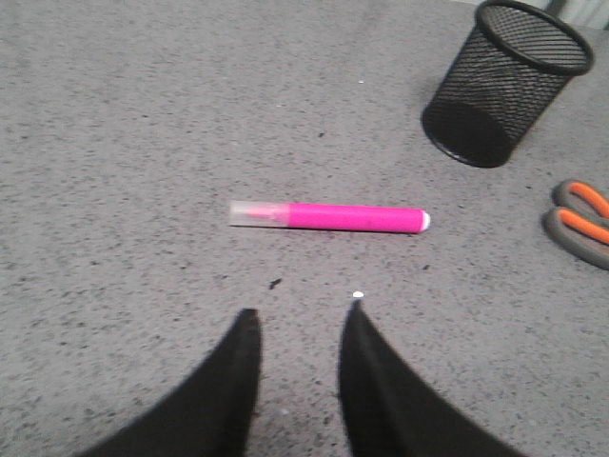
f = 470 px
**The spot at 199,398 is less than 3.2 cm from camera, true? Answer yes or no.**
No

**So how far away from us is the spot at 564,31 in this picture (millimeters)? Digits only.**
347

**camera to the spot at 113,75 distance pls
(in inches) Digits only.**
13.2

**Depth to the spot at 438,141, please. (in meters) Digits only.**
0.378

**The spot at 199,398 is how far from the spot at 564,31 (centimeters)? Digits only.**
37.5

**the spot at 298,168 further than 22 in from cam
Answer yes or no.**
No

